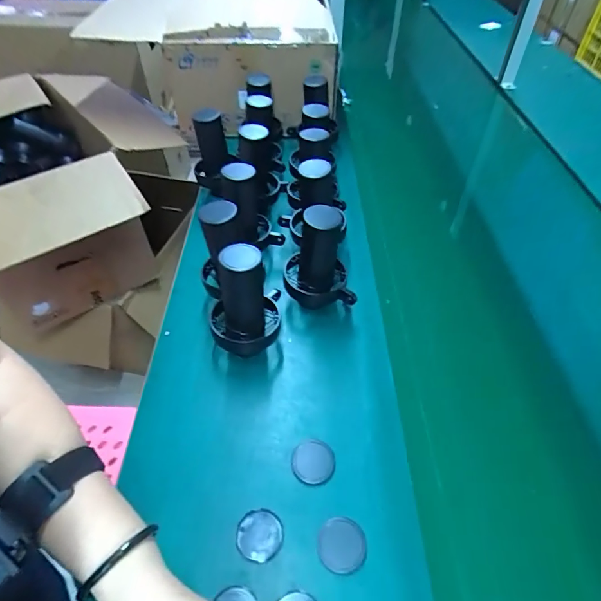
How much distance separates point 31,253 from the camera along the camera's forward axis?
767 mm

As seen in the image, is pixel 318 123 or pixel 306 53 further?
pixel 306 53

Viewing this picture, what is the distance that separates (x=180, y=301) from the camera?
660 millimetres

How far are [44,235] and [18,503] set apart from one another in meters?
0.642

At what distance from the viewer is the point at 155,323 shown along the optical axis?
118.1 cm

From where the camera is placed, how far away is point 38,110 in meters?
1.160

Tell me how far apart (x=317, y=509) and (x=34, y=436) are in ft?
0.988

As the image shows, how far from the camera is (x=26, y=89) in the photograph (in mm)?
1159

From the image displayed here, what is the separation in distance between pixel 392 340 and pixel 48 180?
3.201 ft

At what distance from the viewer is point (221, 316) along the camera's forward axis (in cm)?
58.4

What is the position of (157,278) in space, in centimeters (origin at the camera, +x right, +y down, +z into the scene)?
(-42.2, -6.5, 119.6)

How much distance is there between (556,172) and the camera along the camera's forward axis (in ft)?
4.381

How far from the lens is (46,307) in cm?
103.9

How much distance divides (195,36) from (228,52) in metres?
0.078

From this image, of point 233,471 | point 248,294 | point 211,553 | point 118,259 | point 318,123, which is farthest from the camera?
point 118,259

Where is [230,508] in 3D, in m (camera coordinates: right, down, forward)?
(-0.081, 0.238, 0.465)

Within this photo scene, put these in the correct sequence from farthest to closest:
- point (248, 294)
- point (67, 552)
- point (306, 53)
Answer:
point (306, 53), point (248, 294), point (67, 552)

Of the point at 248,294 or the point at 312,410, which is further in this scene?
the point at 248,294

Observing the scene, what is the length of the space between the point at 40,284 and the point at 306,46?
2.784 feet

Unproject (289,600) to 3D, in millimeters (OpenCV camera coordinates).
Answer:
(-11, 298, 403)

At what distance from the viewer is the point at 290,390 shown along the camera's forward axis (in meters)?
0.561

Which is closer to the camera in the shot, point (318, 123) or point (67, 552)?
point (67, 552)

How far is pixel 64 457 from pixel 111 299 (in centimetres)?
90.8
